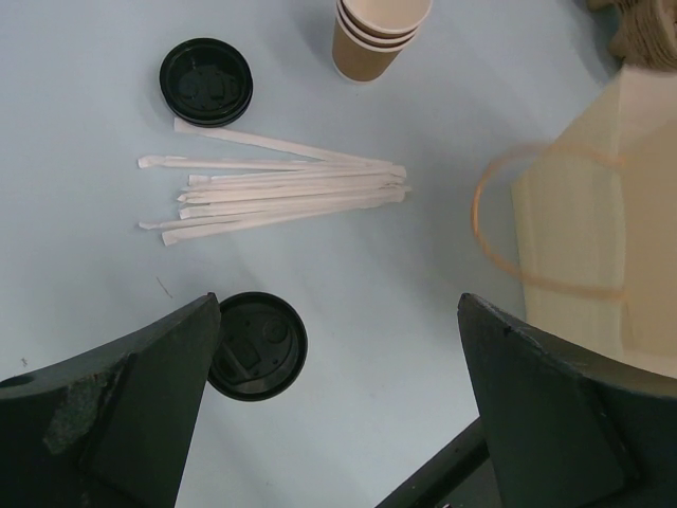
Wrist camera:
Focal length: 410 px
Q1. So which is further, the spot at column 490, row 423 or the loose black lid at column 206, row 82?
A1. The loose black lid at column 206, row 82.

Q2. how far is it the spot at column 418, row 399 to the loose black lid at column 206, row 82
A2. Around 41.1 cm.

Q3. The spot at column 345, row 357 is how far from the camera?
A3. Around 44.2 cm.

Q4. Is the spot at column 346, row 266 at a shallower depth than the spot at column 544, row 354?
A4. No.

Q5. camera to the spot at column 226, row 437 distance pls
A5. Around 40.9 cm.

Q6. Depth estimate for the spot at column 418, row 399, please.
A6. Around 45.4 cm.

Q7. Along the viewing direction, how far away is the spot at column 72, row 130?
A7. Around 41.4 cm.

